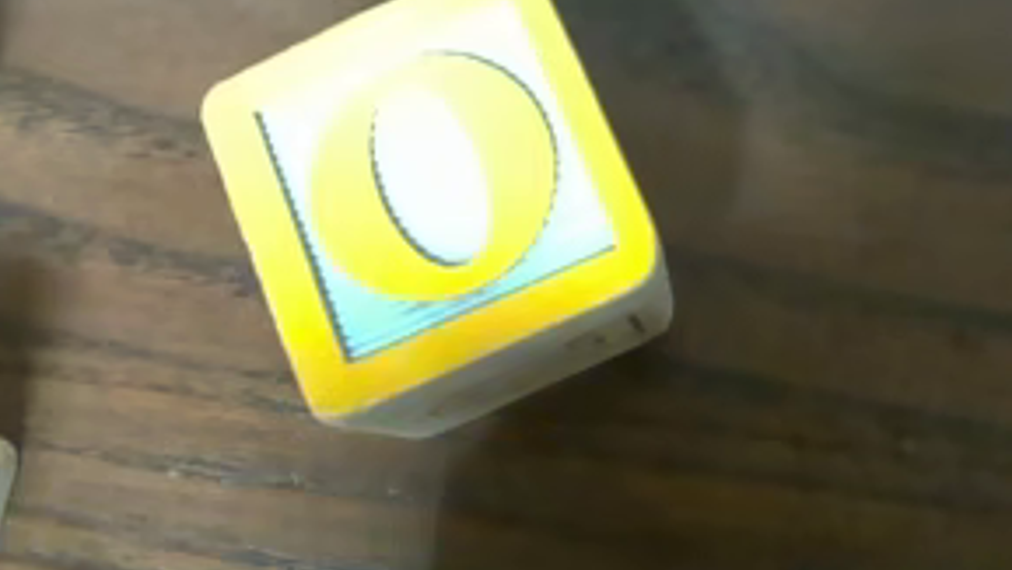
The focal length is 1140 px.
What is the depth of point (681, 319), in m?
0.113
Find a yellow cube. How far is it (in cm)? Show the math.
Pixel: (435, 201)
Edge pixels: (263, 285), (608, 129)
Size in pixels = √((608 - 263)² + (285 - 129)²) = 379 px
True size ≈ 2.9 cm
Distance = focal length · true size / size in pixels = 1140 · 2.9 / 379 = 8.7 cm
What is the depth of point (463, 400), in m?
0.101
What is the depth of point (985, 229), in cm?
11.1
